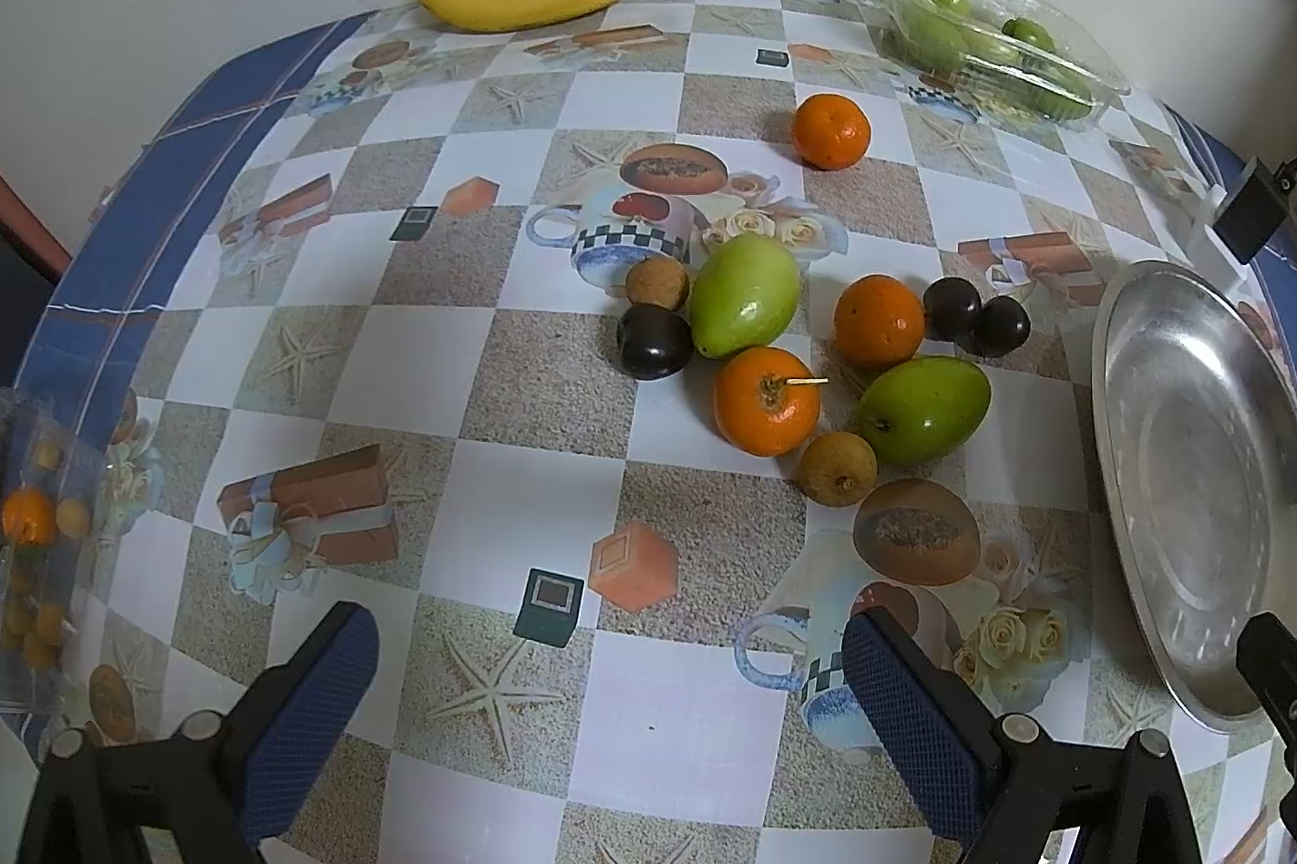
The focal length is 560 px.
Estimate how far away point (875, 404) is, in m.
0.174
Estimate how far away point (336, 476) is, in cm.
21.7
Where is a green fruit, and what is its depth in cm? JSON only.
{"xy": [921, 407], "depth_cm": 16.5}
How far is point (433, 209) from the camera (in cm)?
26.7
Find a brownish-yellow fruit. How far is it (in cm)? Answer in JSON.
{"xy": [835, 469], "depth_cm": 17.3}
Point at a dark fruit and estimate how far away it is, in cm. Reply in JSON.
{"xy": [653, 338], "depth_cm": 19.7}
